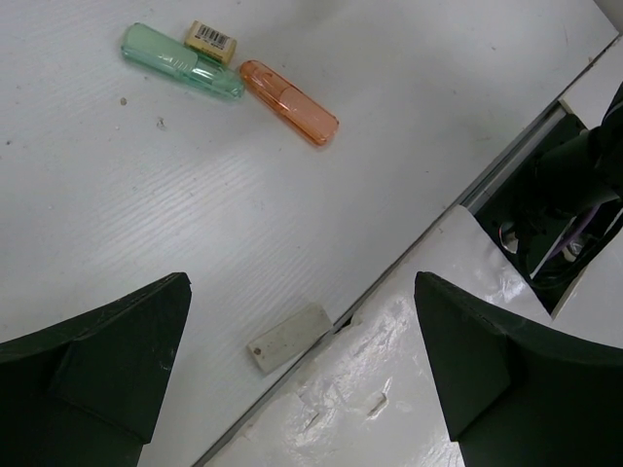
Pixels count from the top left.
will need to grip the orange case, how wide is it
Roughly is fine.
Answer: ~24 mm
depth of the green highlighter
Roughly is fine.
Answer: ~255 mm
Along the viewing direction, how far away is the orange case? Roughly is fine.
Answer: ~282 mm
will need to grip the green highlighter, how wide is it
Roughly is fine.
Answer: ~22 mm
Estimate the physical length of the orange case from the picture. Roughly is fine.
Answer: ~85 mm
